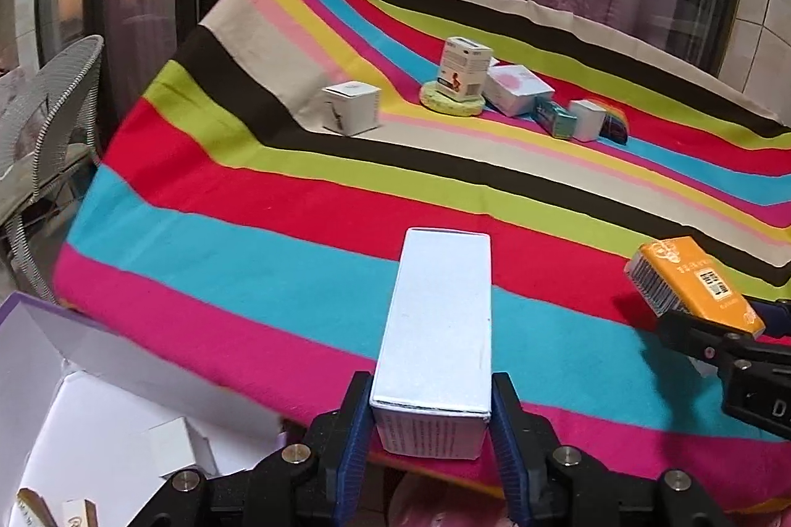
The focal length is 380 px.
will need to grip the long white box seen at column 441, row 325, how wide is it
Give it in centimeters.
3.4 centimeters
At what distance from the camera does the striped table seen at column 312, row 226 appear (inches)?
8.7 inches
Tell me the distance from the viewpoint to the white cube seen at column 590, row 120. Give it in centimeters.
39.0 centimeters
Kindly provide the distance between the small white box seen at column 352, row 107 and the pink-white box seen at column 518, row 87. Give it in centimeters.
22.7 centimeters
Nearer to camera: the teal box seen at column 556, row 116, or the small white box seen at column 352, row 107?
the small white box
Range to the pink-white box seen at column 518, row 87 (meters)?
0.416 meters
